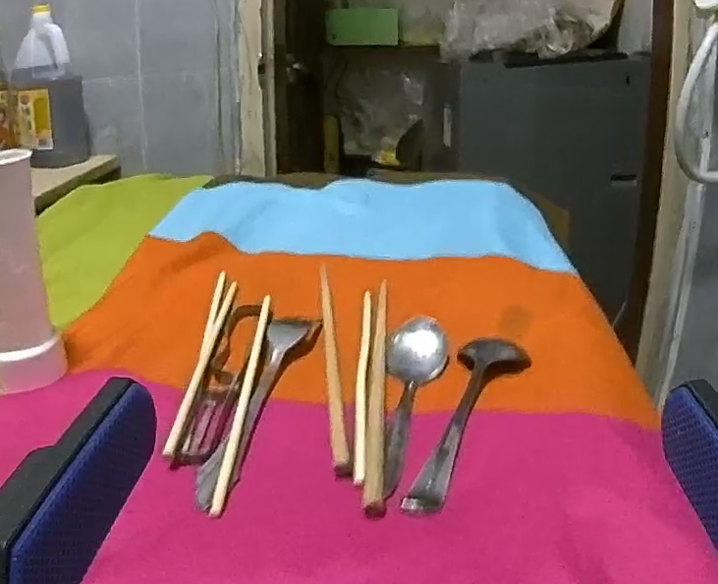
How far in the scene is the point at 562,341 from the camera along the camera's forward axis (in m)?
0.351

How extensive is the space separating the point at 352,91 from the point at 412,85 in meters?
0.212

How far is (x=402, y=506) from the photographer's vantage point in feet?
0.761

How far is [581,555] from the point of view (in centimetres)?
19.9

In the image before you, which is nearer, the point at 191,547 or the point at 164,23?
the point at 191,547

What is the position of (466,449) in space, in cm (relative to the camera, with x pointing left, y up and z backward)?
(-4.7, -7.2, -26.4)

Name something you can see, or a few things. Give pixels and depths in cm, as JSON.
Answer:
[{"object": "round-bowled steel spoon", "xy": [415, 367], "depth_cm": 32.9}, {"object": "steel fork", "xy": [263, 386], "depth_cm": 31.4}, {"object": "darker steel ladle-shaped spoon", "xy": [469, 406], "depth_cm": 28.7}]

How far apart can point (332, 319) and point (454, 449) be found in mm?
141

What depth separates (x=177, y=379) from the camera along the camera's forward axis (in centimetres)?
32.6

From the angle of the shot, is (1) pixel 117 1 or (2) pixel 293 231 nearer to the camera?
(2) pixel 293 231

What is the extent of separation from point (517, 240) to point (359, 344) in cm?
19.4

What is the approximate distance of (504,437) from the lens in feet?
0.882

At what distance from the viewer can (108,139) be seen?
0.911 meters

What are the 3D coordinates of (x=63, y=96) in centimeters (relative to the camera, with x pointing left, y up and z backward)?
(45.5, 27.9, -80.6)

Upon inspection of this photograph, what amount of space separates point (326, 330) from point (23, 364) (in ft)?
0.597

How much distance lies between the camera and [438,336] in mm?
341

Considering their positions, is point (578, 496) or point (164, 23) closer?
point (578, 496)

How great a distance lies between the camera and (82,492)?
84 mm
